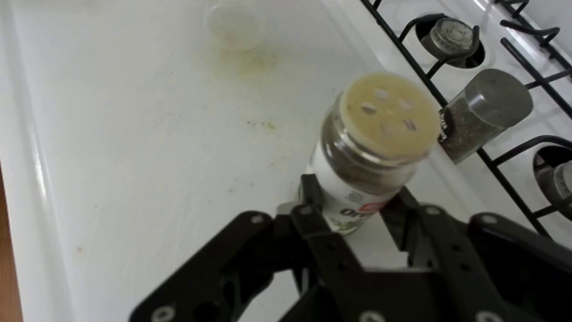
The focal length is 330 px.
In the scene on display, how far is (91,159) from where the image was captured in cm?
20.0

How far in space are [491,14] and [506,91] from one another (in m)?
0.326

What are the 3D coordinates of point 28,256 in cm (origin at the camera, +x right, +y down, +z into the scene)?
(-13.5, 4.9, 17.1)

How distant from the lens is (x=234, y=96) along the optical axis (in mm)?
244

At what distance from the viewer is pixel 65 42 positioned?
0.237 m

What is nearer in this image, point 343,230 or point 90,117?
point 343,230

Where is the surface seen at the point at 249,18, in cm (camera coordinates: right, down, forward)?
(-2.9, -10.4, 23.8)

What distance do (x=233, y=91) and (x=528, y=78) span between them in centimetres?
37.3

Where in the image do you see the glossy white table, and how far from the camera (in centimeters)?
(148, 157), 20.8 centimeters

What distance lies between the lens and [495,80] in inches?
9.47

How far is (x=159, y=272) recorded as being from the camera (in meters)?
0.178

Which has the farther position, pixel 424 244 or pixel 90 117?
pixel 90 117

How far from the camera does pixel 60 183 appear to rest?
19.0 cm

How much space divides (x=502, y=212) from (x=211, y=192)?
0.261m

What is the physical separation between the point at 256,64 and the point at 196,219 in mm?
135

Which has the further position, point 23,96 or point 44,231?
point 23,96

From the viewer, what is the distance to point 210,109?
234 mm

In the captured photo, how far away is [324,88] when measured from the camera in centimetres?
26.8
